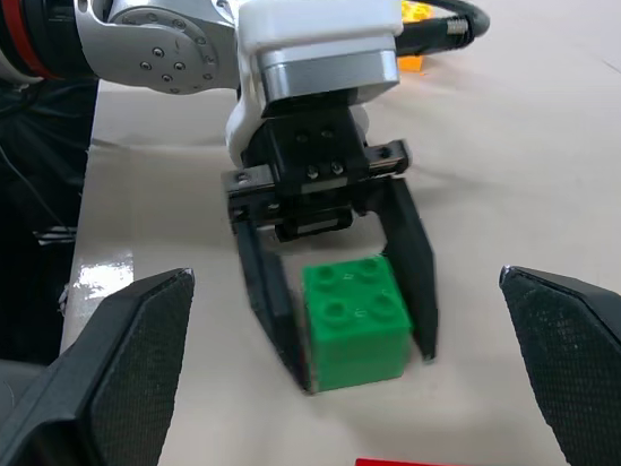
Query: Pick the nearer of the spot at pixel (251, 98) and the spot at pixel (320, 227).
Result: spot at pixel (251, 98)
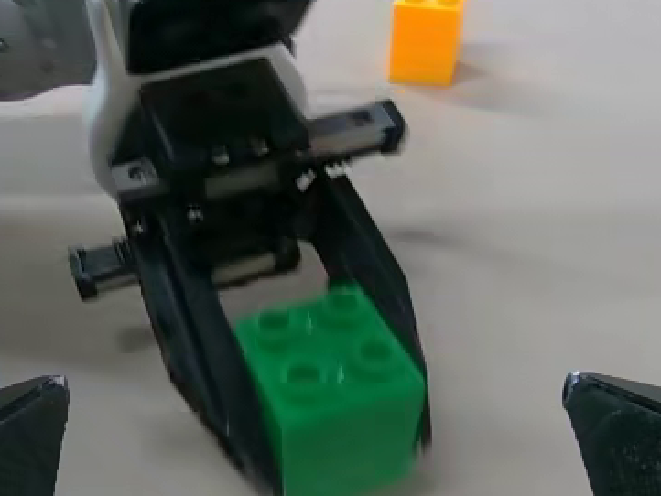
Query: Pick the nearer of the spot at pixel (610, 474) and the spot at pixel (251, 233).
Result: spot at pixel (610, 474)
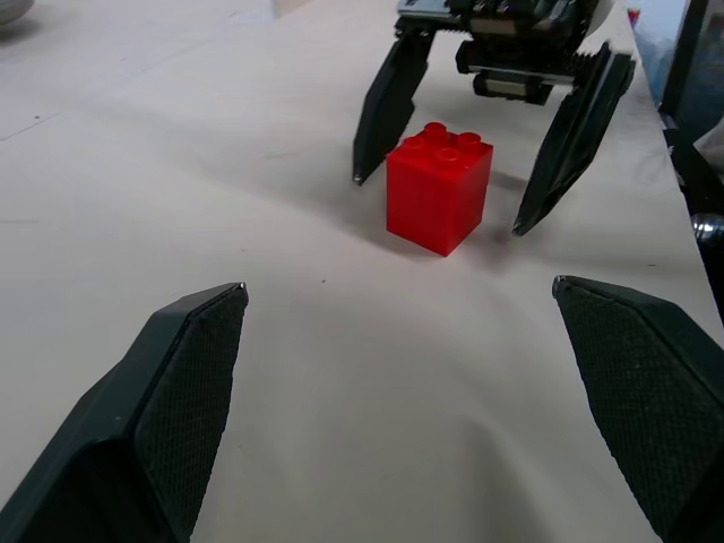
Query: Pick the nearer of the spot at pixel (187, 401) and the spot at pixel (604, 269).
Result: spot at pixel (187, 401)
